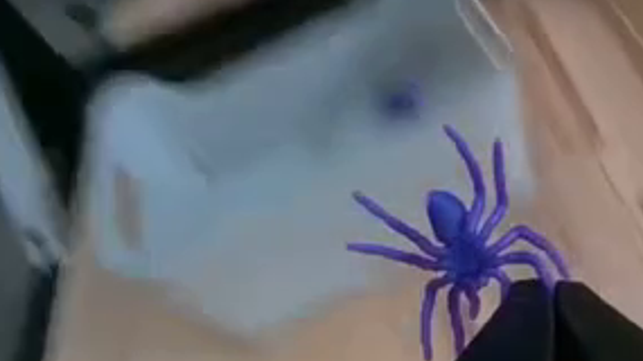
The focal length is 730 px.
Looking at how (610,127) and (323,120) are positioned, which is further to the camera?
(323,120)

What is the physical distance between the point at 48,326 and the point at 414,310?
216 mm

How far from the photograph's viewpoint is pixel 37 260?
48.1cm

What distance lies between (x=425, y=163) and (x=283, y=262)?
0.262 feet

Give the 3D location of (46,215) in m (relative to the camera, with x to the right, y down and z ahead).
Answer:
(-0.159, 0.021, 0.482)

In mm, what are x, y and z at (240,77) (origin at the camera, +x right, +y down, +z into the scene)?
(-42, -57, 425)

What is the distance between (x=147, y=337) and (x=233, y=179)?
100 millimetres

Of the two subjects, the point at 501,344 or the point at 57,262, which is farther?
the point at 57,262

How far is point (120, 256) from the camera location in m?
0.330

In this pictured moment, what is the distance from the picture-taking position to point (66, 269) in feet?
1.535

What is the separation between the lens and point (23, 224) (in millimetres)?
482

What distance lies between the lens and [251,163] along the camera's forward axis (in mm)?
449

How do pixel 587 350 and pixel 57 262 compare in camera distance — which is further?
pixel 57 262

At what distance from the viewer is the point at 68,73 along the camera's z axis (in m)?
0.531

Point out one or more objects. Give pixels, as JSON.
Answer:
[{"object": "purple spider", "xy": [461, 251]}]

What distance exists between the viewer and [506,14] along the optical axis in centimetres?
44.3

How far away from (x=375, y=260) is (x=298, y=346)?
5.4 centimetres

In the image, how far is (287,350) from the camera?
0.356 m
